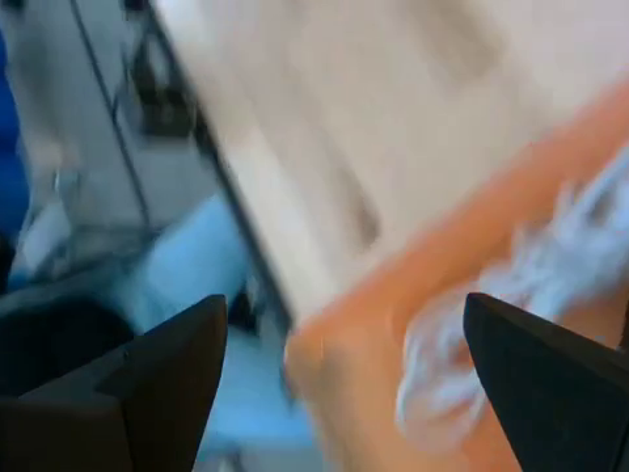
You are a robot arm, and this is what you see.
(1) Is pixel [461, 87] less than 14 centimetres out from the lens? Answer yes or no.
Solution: No.
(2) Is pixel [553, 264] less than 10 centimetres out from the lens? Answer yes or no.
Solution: No.
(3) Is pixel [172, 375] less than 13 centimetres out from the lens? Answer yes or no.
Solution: Yes.
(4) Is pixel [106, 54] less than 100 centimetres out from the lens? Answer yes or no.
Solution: No.
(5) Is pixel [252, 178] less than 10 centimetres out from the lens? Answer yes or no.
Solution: No.
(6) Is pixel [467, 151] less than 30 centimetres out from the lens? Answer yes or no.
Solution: Yes.
